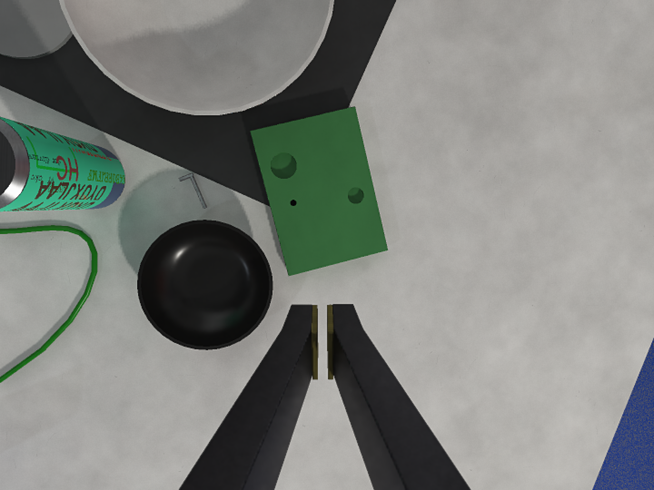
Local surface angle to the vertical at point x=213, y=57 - 87 deg
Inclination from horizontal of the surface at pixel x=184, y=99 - 51 deg
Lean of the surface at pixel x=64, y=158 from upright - 0 deg
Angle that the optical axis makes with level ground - 82 deg
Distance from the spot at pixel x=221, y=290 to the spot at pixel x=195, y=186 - 9.5 cm
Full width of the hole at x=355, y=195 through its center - 1.4 cm
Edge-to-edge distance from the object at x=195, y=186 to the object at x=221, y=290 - 2.0 cm
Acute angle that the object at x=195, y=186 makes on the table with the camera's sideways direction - 69 deg
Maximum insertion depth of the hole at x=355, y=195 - 0.5 cm
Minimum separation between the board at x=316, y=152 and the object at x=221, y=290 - 1.6 cm
